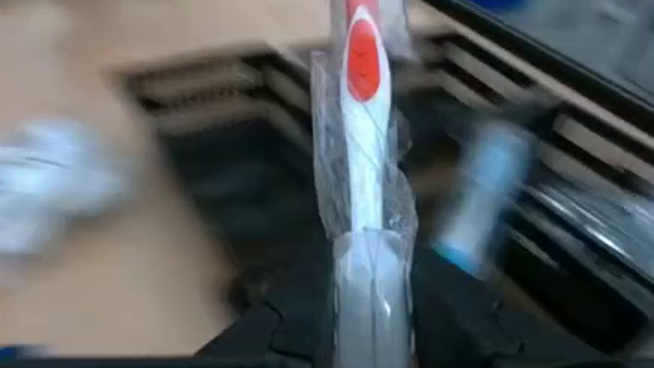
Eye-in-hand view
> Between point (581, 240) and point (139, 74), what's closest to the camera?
Point (581, 240)
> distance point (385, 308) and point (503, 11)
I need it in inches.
Approx. 133.2 in
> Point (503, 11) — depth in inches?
Approx. 121.4 in
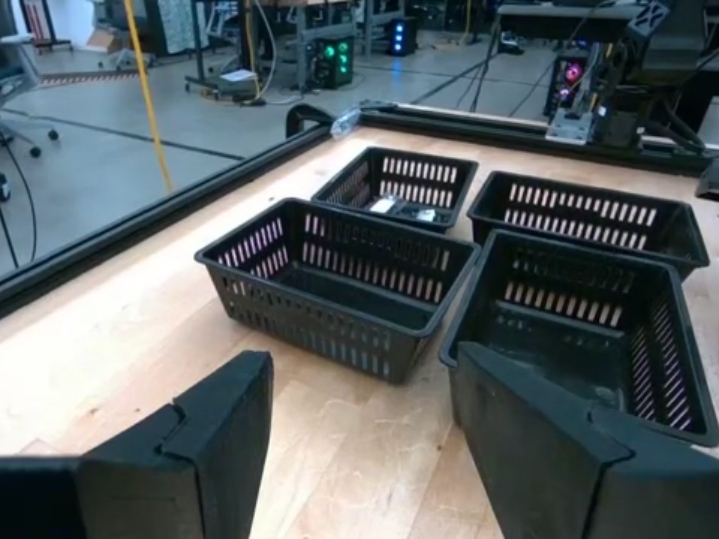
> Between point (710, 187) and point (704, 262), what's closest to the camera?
Point (704, 262)
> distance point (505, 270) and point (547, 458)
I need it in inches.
Approx. 11.5 in
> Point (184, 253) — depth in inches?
Approx. 16.0 in
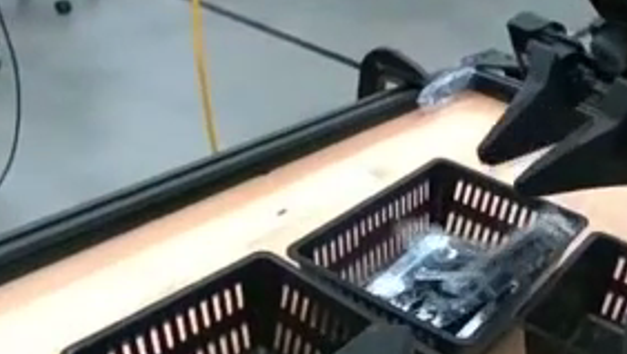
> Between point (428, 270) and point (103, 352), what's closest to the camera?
Point (103, 352)
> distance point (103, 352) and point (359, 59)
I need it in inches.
Approx. 116.1 in
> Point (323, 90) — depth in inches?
Approx. 114.4 in
